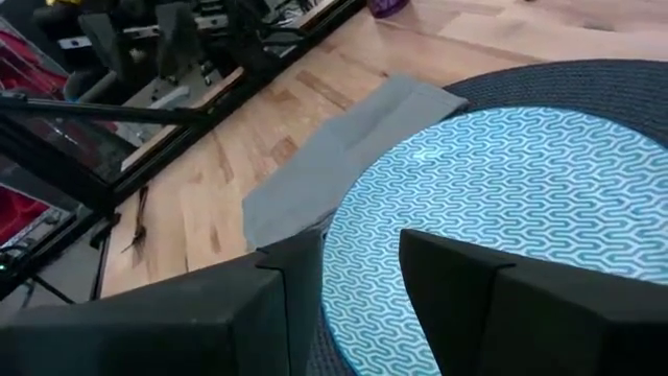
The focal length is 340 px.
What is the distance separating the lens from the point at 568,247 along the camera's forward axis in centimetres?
18.4

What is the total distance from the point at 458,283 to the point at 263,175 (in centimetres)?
35.7

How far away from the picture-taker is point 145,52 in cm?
36.9

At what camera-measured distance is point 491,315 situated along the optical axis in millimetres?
64

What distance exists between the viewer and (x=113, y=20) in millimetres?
344

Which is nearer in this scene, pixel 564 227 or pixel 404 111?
pixel 564 227

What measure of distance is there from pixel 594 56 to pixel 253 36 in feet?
1.50

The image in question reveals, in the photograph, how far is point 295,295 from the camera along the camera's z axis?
0.08 m

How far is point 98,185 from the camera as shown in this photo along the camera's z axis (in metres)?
0.57

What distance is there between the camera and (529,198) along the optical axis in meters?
0.21

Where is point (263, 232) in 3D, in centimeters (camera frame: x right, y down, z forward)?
(-6.5, 4.1, 32.1)

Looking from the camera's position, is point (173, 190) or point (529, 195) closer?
point (529, 195)

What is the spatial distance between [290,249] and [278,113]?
439 millimetres

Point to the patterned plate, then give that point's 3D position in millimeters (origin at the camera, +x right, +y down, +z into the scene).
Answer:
(501, 198), at (113, 7, 224)

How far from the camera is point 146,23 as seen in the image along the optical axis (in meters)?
0.35

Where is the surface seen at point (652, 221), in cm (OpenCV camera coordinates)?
(15.9, 1.6, 16.6)

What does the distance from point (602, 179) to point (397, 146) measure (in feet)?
0.47

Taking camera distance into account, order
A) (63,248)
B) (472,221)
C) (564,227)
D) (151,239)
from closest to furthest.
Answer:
(564,227) < (472,221) < (151,239) < (63,248)
